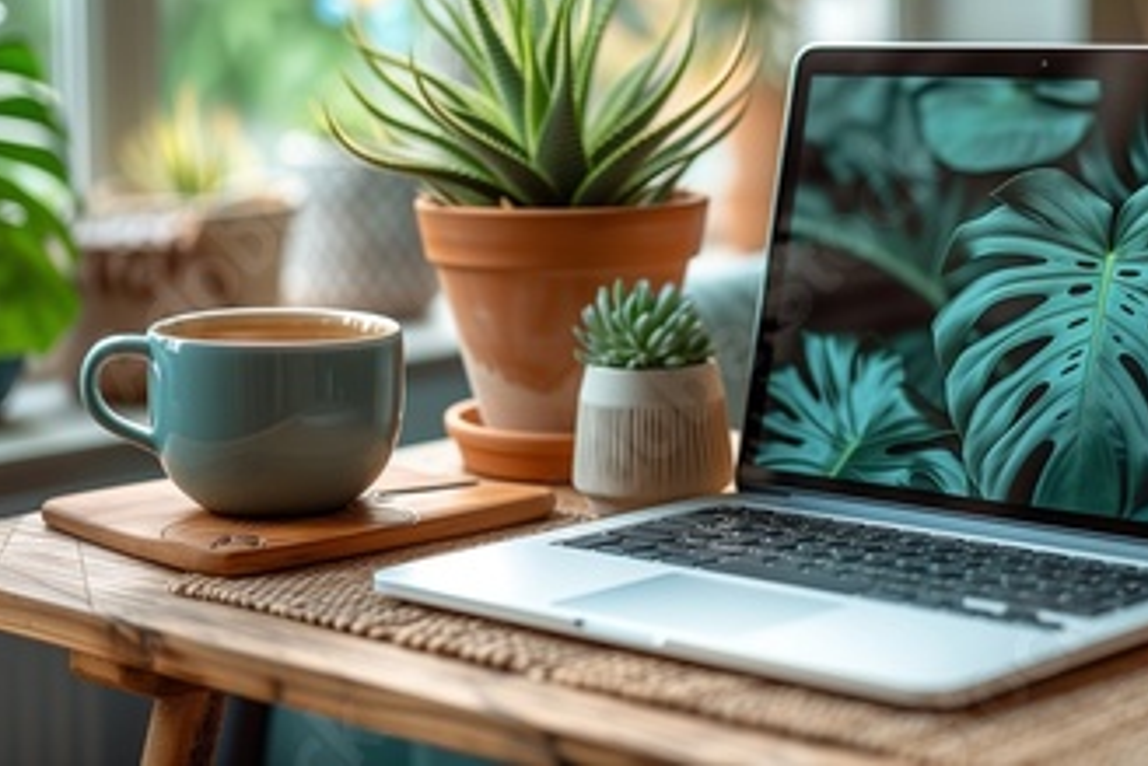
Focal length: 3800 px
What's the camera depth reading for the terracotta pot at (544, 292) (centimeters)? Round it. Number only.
176
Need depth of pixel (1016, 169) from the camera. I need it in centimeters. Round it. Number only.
163
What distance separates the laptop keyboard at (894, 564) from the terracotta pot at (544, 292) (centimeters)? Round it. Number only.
30
